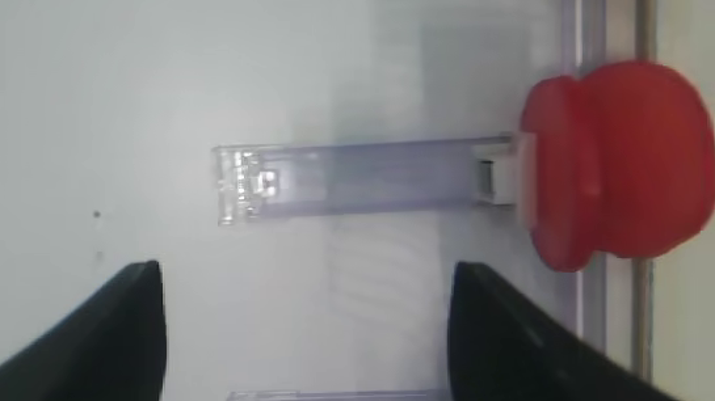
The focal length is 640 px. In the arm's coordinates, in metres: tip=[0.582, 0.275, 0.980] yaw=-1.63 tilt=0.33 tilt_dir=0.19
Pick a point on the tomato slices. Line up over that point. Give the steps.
Tomato slices: pixel (623, 169)
Where the gripper would land: (335, 171)
Offset right in the image ~ 0.110 m
Offset up in the image ~ 0.009 m
Image right, in the arm's axes = (cos(yaw), sin(yaw)) = (cos(-1.63), sin(-1.63)) = (-0.059, -0.998)
Image up, in the arm's axes = (-sin(yaw), cos(yaw)) = (0.998, -0.059)
Move = offset right * image right + offset up * image up = 0.110 * (-0.059, -0.998) + 0.009 * (0.998, -0.059) = (0.002, -0.110) m
Goal = tip + move = (0.582, 0.275) + (0.002, -0.110) = (0.584, 0.165) m
Distance to move = sqrt(0.002**2 + (-0.110)**2) = 0.110 m
Lined up before moving (within 0.02 m)? 0.110 >= 0.02, so no
